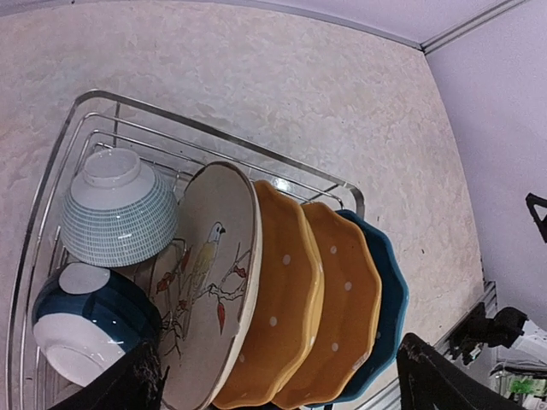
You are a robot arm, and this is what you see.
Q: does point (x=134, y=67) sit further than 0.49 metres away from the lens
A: No
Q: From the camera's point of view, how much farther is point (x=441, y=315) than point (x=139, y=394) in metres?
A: 0.477 metres
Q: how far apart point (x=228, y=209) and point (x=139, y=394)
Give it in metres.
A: 0.139 metres
